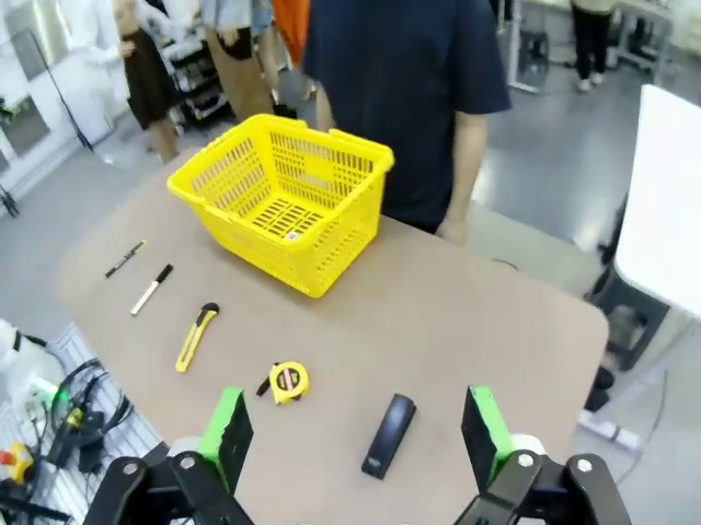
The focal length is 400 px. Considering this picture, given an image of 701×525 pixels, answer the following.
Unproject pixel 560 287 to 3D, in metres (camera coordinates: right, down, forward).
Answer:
(0.990, 0.070, 1.698)

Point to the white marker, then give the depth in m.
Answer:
[151,290], 0.763 m

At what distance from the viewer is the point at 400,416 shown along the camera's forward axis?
19.53 inches

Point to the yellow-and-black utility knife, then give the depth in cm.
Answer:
(197, 338), 67.0 cm

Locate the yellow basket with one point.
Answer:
(283, 200)

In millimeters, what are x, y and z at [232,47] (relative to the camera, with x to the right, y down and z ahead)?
(-616, -1176, 1784)

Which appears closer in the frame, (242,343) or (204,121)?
(242,343)

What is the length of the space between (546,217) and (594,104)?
166.9cm

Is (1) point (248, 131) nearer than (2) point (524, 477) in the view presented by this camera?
No

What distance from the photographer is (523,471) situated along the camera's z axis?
3.34 inches

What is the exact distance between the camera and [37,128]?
298.1cm

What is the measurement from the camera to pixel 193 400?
0.602 metres

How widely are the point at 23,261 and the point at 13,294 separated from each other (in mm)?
339

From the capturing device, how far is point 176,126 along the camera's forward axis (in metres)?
3.000

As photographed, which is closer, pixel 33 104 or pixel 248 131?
pixel 248 131

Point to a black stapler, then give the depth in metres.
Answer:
(388, 434), 0.486 metres

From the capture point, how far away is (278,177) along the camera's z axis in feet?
2.807

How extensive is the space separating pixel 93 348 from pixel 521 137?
2700 millimetres

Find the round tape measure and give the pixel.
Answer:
(289,381)

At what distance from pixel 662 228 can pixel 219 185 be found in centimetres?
98.4

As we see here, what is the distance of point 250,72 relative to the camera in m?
1.956

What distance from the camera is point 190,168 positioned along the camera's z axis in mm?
697
